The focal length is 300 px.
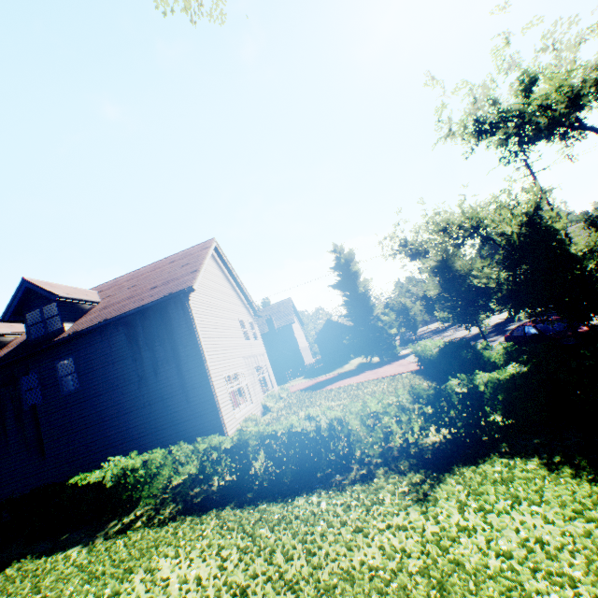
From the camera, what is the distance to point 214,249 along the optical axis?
64.8ft

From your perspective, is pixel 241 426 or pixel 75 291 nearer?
pixel 241 426

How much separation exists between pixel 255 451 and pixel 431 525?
4838 millimetres

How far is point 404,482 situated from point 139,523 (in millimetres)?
6909

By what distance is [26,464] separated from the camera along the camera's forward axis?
13641 mm

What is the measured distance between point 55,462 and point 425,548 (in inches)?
633

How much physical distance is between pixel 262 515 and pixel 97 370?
36.7 ft

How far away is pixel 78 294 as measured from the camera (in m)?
15.8

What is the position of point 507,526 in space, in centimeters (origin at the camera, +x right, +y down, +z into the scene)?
(322, 351, 462)

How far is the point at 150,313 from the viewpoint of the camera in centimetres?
1374

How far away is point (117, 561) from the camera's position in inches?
253

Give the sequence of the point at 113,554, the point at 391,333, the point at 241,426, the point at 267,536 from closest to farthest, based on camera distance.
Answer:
the point at 267,536
the point at 113,554
the point at 241,426
the point at 391,333

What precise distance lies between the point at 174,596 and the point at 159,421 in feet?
30.4

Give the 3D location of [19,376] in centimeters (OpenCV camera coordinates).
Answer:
(-1339, 369, 1430)

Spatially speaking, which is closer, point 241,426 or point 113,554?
point 113,554

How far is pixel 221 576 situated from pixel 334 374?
2784 centimetres

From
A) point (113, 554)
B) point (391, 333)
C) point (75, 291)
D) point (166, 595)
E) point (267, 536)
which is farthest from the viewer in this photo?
point (391, 333)

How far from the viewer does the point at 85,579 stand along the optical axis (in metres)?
5.97

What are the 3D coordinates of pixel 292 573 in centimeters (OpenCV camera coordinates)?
(-9, 420, 458)

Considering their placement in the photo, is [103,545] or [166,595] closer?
[166,595]

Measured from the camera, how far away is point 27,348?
14.6 m

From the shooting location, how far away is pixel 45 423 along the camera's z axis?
1377 centimetres

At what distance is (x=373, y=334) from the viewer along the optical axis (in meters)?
32.2
